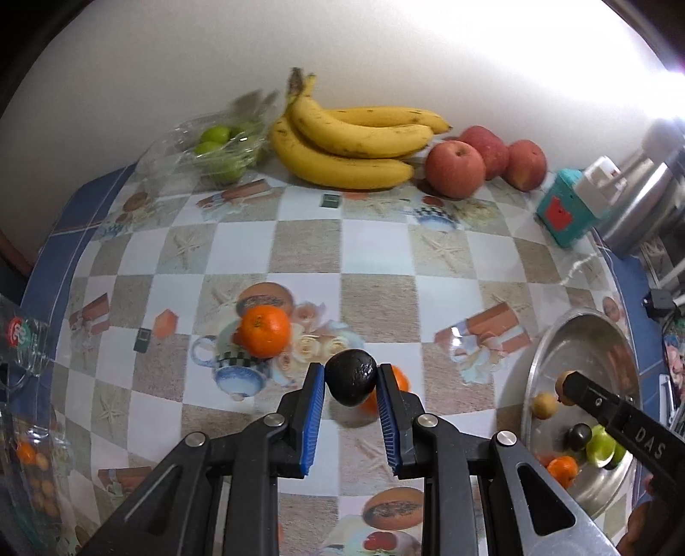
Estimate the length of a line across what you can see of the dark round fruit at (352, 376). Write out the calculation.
True span ≈ 2.6 cm
Edge pixels: (340, 352), (364, 400)
Span in the image = √((364 - 340)² + (400 - 352)²) = 54 px
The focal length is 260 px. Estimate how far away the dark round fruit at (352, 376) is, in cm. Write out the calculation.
Depth = focal length · true span / span in the image = 260 · 2.6 / 54 = 12.5 cm
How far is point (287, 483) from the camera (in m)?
0.16
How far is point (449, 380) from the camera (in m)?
0.20
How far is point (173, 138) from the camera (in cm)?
28.1
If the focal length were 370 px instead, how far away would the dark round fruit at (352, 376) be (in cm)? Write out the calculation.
Depth = focal length · true span / span in the image = 370 · 2.6 / 54 = 17.8 cm
